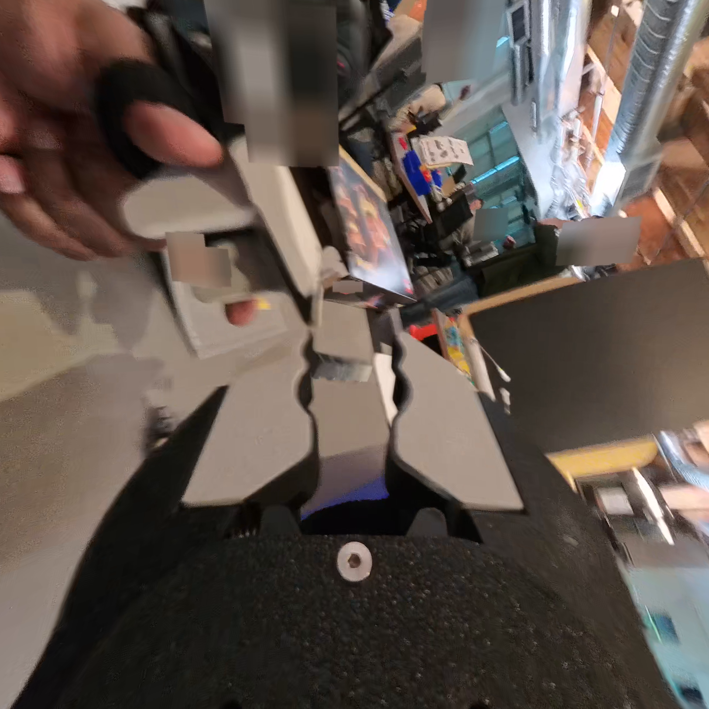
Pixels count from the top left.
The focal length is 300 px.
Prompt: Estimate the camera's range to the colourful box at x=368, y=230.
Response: 49.6cm

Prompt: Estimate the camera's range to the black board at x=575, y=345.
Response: 52.7cm

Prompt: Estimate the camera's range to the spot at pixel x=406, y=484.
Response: 7.1cm

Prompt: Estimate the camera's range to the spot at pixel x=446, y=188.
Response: 457.5cm

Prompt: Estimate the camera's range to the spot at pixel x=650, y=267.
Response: 53.5cm

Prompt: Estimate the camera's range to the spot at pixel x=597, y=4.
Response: 404.0cm

